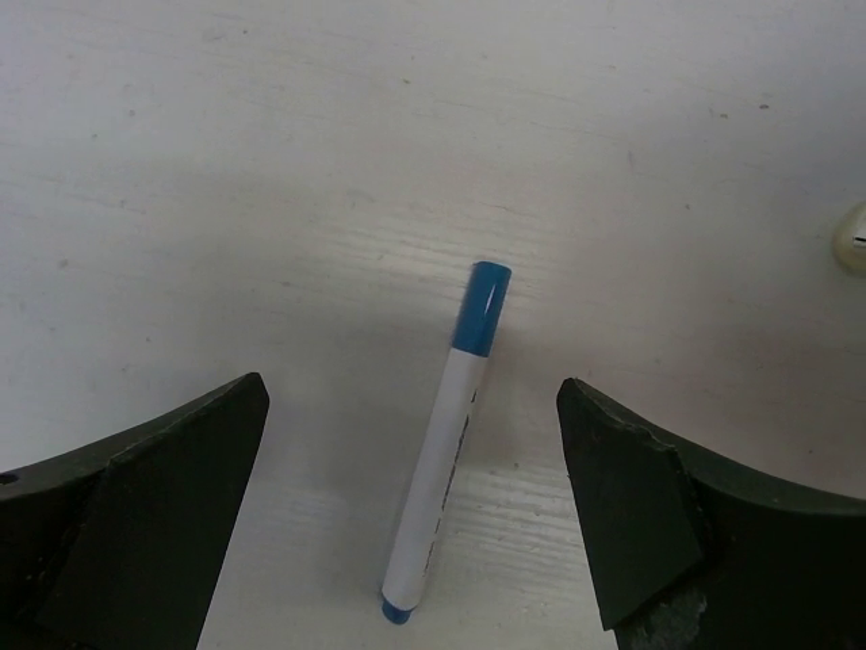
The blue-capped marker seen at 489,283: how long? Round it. 13 cm
